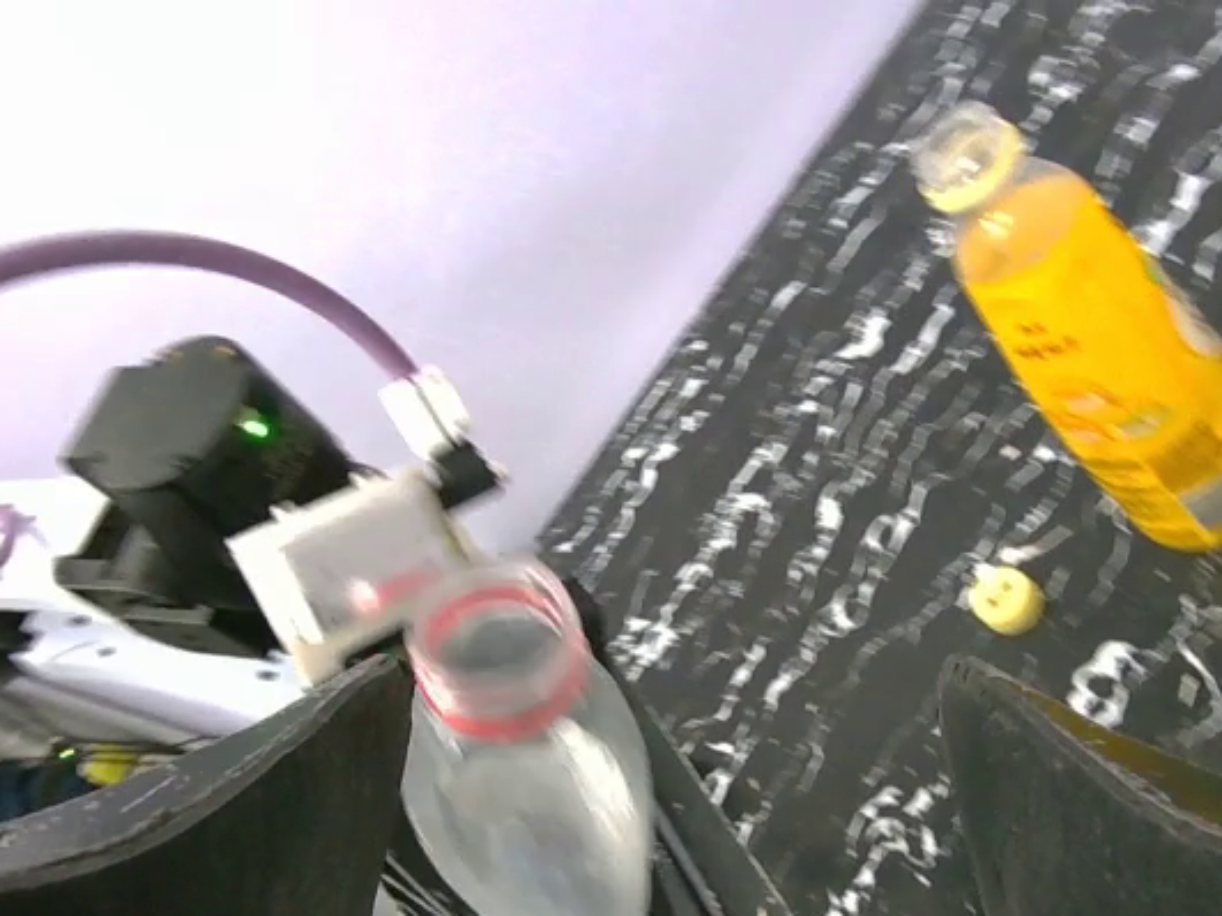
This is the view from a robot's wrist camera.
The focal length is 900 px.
**For a close-range photo scan at the same distance, which of the orange juice bottle near x=1108, y=346 or the yellow cap near x=1006, y=601 would take fewer shots to cover completely?**
the yellow cap

**Would the claim that the yellow cap near x=1006, y=601 is larger than the orange juice bottle near x=1108, y=346 be incorrect for the real objects?**
yes

**Which way should the yellow cap near x=1006, y=601 slide to reach the farther side edge of the photo, right or left?**
left

